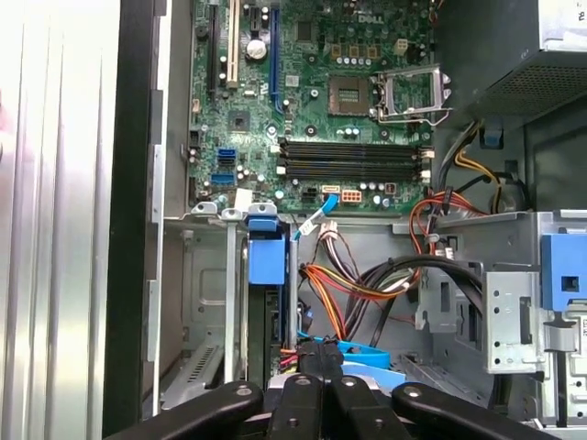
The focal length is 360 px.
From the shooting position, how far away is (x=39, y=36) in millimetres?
373

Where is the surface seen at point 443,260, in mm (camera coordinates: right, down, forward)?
(121, 29, 291)

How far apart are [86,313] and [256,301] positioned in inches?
9.39

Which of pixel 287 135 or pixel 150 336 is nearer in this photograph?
pixel 150 336

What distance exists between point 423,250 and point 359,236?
0.211 ft

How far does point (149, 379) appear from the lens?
197 millimetres

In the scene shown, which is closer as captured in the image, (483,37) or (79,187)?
(483,37)

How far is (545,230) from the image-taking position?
22.2 centimetres

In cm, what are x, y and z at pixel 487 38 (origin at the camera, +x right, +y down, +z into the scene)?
(15.7, -15.1, 29.0)

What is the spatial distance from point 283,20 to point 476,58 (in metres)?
0.19

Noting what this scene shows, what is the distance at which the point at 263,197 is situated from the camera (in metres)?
0.36

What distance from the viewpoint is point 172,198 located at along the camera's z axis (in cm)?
31.0

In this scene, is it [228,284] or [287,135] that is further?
[287,135]

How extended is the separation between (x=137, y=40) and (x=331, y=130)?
20.8cm

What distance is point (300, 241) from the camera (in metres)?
0.37

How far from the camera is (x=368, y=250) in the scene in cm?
37.3

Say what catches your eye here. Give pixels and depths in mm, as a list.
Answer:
- disk (274, 320): 218 mm

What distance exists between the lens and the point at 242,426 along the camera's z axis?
102 mm
